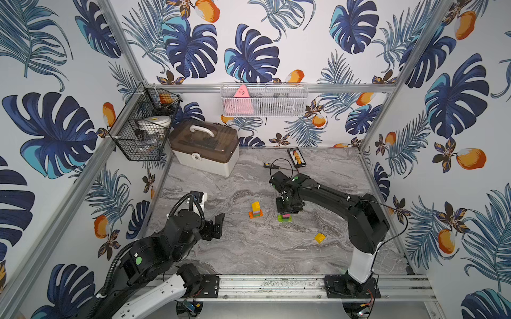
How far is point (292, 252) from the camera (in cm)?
84.7
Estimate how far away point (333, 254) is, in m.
0.84
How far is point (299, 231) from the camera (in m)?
0.90
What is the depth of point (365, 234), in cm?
47.8
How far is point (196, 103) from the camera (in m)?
1.04
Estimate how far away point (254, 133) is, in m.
1.19
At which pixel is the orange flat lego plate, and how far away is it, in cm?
(251, 215), 94.1 cm
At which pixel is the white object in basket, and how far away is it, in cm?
(156, 124), 81.1 cm
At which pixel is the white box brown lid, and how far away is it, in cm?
(208, 146), 99.5 cm
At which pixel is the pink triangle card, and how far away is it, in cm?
(240, 104), 88.4 cm
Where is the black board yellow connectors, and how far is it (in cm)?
(296, 156), 117.0 cm
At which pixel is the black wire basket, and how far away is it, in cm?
(141, 127), 81.5 cm
